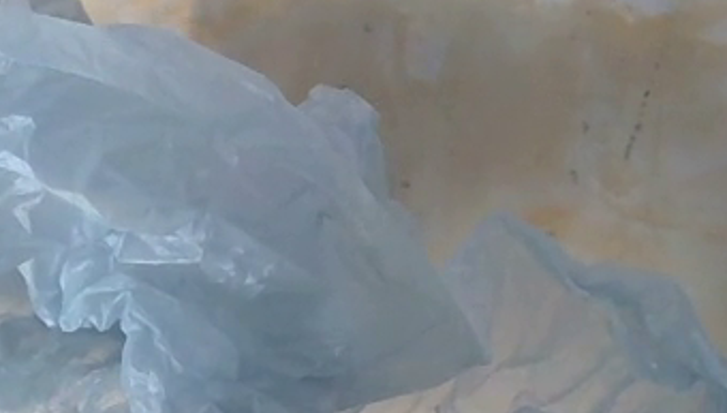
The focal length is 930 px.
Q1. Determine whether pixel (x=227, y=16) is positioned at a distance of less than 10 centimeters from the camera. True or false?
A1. false

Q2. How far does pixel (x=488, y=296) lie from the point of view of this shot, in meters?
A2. 0.232 meters

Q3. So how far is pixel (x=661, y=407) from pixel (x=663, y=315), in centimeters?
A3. 2.2 centimeters

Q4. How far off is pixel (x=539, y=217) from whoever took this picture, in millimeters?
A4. 234 millimeters

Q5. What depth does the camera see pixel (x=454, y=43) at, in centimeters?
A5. 24.4 centimeters

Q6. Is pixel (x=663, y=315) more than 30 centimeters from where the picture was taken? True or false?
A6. false

